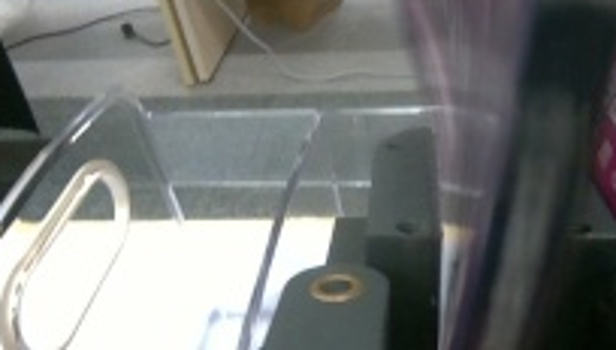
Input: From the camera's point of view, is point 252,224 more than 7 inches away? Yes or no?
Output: Yes
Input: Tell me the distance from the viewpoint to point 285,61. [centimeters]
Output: About 180.3 centimeters
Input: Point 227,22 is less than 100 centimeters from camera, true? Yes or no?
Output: No
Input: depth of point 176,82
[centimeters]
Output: About 179.6 centimeters
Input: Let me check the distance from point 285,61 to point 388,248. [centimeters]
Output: About 175.7 centimeters
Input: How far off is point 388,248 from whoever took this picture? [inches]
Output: About 3.0 inches
